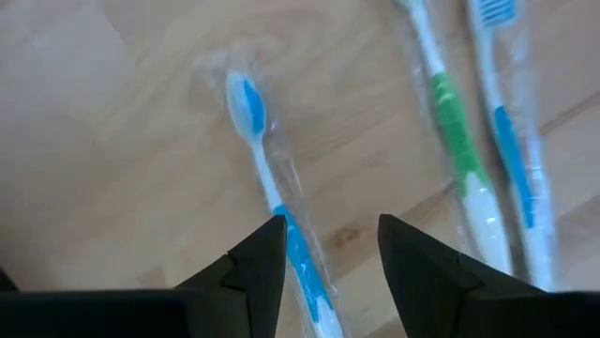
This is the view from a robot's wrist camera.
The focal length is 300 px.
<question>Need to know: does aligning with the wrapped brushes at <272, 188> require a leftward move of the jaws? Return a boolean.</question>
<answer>True</answer>
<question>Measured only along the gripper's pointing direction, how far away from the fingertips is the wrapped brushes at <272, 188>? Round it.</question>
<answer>That'd be 4 cm.</answer>
